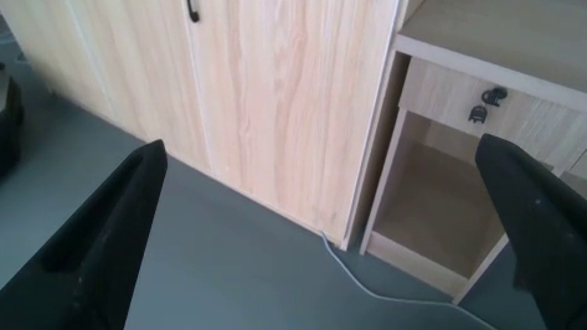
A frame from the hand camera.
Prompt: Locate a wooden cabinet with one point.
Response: (294, 62)

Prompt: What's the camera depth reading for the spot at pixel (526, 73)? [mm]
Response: ~547 mm

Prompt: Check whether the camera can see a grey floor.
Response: yes

